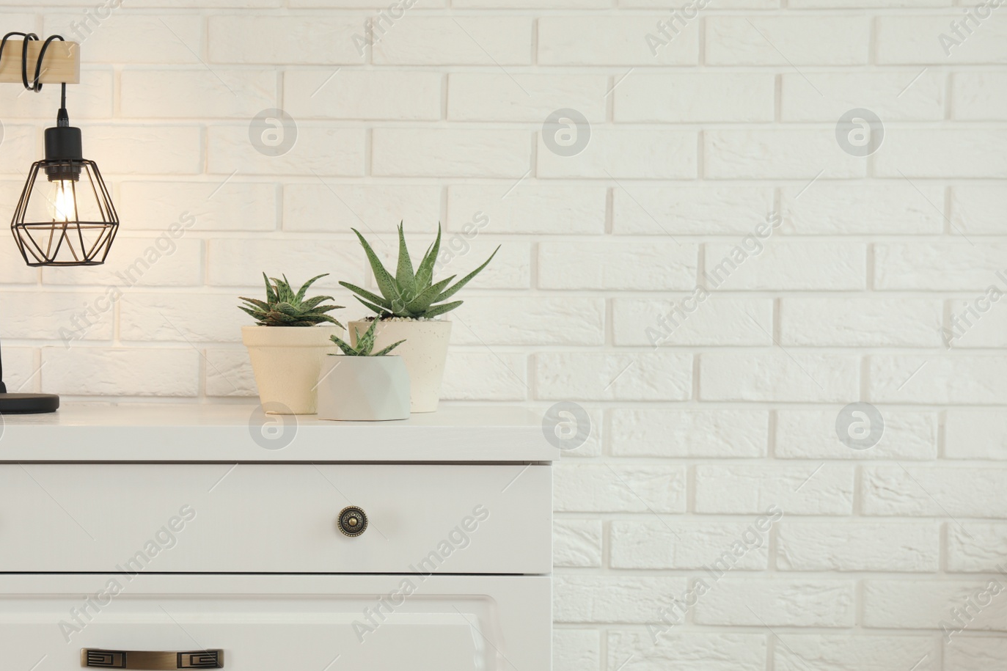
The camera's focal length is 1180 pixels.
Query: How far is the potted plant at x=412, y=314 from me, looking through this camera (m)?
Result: 1.22 meters
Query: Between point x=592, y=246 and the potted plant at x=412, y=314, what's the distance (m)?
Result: 0.27 meters
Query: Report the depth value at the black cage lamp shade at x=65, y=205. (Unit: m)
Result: 1.26 meters
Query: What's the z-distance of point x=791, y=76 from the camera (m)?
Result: 1.38 meters
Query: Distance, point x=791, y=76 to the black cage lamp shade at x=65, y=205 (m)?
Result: 0.84 meters
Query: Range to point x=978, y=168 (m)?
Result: 1.37 meters
